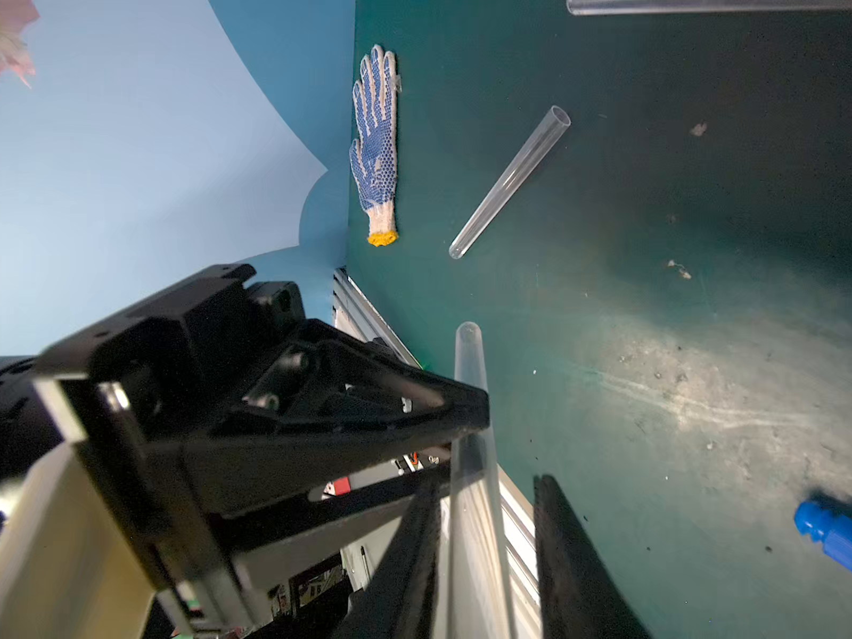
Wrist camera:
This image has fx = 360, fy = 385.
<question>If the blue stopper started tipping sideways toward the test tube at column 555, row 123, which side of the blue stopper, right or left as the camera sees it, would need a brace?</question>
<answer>Left</answer>
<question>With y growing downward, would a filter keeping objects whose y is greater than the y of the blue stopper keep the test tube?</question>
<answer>No</answer>
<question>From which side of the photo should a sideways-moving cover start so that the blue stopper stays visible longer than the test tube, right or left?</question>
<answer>Left</answer>
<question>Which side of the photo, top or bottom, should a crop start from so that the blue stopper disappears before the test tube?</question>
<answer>Bottom</answer>
